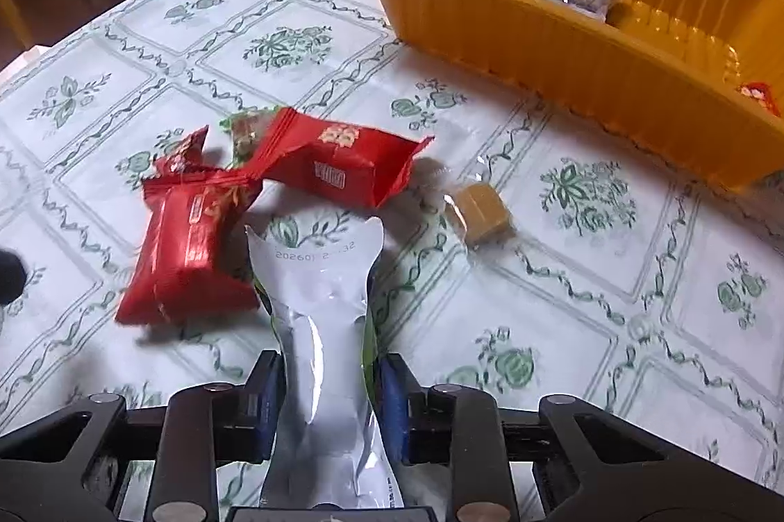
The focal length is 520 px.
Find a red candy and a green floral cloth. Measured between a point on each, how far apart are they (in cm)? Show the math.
Red candy: pixel (333, 160), depth: about 19.4 cm
Green floral cloth: pixel (650, 295), depth: about 18.2 cm
Offset in the image plane: about 13.9 cm
Depth offset = 19.4 - 18.2 = 1.2 cm
Distance = sqrt(offset in the image plane^2 + depth offset^2) = sqrt(13.9^2 + 1.2^2) = 14.0 cm
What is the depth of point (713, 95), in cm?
16.2
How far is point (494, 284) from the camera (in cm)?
19.0
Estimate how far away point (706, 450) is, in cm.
14.5
